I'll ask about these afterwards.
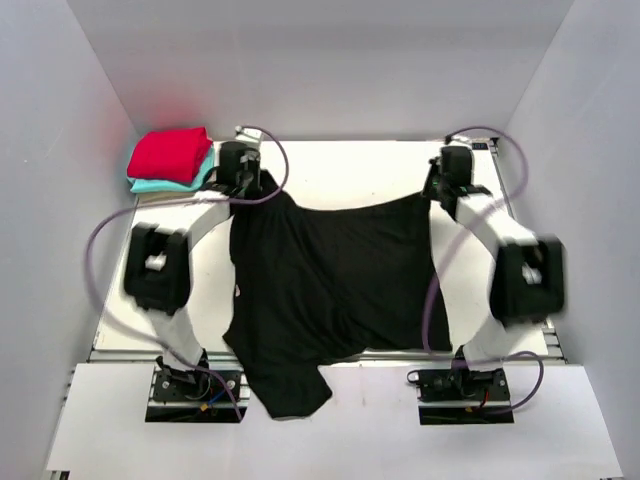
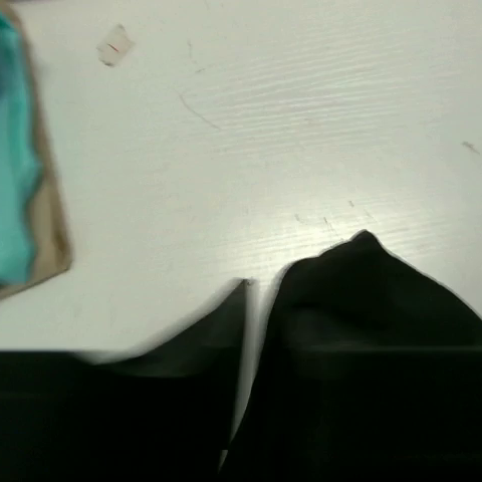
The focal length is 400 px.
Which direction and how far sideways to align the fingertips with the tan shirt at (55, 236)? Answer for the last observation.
0.151 m to the left

